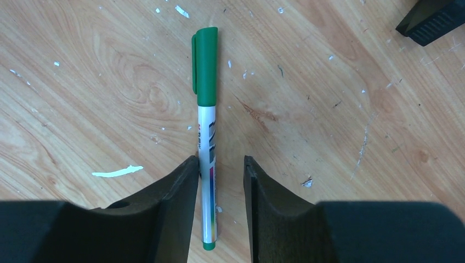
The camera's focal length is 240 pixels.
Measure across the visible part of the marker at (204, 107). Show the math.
Real size: about 13.8 cm
Endpoints: (204, 28), (204, 249)
Size in pixels = 249 - 28 = 221 px
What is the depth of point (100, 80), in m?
0.14
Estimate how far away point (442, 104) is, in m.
0.14
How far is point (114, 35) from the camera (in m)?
0.13
